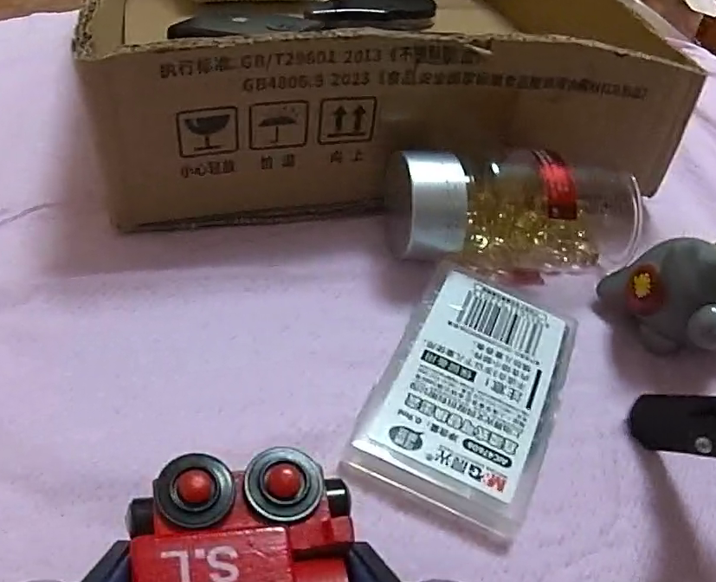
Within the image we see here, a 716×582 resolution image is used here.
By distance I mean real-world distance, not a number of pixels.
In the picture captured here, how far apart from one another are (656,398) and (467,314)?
0.069m

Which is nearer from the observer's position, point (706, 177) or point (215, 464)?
point (215, 464)

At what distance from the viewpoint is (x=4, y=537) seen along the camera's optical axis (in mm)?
144

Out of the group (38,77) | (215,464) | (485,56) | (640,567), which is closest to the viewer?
(215,464)

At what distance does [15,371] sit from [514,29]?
35.3 cm

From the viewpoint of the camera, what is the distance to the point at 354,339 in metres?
0.210

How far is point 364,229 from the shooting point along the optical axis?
0.248 m

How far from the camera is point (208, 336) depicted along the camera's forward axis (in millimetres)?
201

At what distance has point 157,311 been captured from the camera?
8.09 inches

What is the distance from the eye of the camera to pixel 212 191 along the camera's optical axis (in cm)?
22.6

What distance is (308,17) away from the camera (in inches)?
13.18

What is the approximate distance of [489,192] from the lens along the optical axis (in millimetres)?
215

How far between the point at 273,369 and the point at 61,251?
9.4 centimetres

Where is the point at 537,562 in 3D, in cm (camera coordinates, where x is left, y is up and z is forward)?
(-5.3, -7.3, 16.5)

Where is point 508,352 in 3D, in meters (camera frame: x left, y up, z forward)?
(-0.049, -0.018, 0.203)

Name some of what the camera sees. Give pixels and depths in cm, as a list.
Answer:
- box (338, 141): 22.5 cm

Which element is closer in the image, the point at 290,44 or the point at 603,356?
the point at 290,44

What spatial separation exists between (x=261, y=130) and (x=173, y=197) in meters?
0.040
